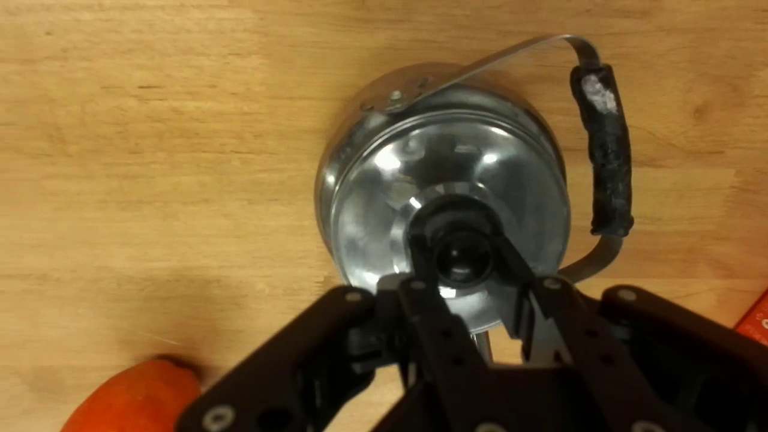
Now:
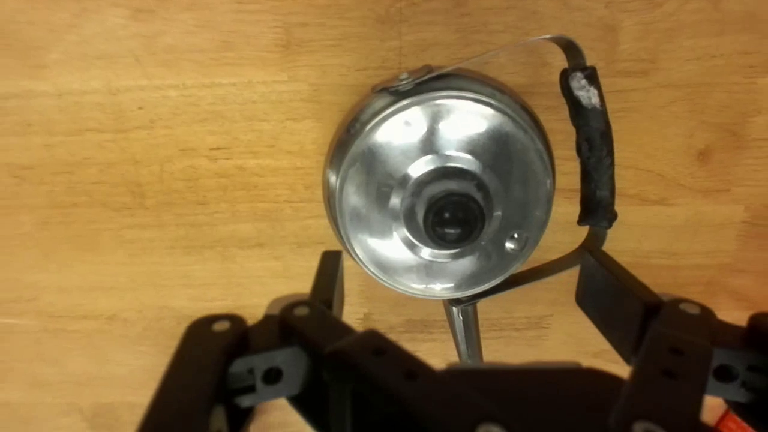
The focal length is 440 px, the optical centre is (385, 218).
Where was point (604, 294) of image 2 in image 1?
on the gripper
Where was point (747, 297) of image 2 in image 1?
[726, 265]
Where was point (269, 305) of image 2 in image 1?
[221, 266]
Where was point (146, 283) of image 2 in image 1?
[77, 240]
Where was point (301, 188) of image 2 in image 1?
[250, 136]
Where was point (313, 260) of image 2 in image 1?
[268, 219]
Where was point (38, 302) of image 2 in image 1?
out of view
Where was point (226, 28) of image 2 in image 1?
out of view
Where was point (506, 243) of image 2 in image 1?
moved
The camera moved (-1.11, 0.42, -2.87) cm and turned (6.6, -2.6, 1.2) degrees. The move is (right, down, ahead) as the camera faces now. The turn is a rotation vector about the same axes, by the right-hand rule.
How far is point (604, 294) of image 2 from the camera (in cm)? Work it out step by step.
In image 1: it moves with the camera, so can't triangulate
Depth by eye ≈ 14.3 cm
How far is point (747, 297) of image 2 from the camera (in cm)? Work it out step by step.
In image 1: (726, 265)
Lens distortion: small
Corrected for the turn = (726, 265) rotated by (-6.6, 2.6, -1.2) degrees = (768, 312)
Parallax in x = 768 - 747 = 21 px
Pixels from centre = 768 - 385 = 383 px
Depth = (focal length * move right - pixels from centre * move ahead) / parallax = (440 * (-1.11) - 383 * (-2.87)) / 21 = (-488.4 - (-1099.21)) / 21 = 610.81 / 21 = 29.1 cm
